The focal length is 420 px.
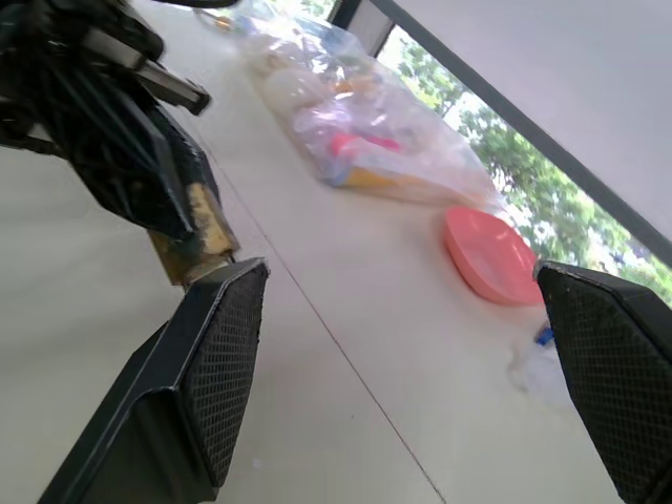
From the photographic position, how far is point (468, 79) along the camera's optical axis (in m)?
0.800

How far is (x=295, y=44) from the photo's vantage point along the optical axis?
0.585 m

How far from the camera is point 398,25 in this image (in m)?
0.865

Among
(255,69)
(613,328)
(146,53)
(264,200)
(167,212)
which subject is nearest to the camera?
(613,328)

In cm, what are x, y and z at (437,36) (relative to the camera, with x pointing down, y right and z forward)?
(-41.4, 20.4, 82.4)

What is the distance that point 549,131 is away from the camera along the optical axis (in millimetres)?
730

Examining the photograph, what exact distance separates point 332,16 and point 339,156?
0.737 metres

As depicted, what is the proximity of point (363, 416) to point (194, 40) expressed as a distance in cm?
51.3

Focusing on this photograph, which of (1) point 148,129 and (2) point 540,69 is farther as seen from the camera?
(2) point 540,69

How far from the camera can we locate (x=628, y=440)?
0.068 meters

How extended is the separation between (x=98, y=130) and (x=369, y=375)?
0.258 m

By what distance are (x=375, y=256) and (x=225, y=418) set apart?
37.0 centimetres

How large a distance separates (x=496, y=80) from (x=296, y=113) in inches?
17.92

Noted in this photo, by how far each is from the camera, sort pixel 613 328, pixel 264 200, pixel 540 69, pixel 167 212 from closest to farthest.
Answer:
pixel 613 328 → pixel 167 212 → pixel 264 200 → pixel 540 69

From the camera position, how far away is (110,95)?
4.79 inches

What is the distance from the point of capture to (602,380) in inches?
2.95

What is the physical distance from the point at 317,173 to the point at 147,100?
33.8cm

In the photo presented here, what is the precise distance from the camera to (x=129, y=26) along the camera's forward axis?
13.3cm

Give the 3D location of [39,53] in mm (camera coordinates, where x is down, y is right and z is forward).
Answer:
(-54, -79, 117)

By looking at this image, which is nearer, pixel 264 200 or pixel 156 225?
pixel 156 225

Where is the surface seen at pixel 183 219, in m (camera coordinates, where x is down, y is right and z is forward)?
(-0.009, -0.040, 0.118)

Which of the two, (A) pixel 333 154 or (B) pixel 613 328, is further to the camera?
(A) pixel 333 154

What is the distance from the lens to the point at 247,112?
498mm
